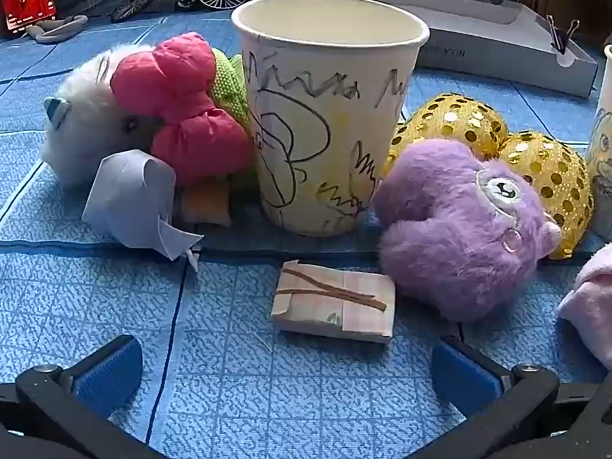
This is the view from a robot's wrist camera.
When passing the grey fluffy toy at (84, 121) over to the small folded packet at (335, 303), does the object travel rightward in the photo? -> yes
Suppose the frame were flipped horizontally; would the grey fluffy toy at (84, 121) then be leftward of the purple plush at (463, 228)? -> no
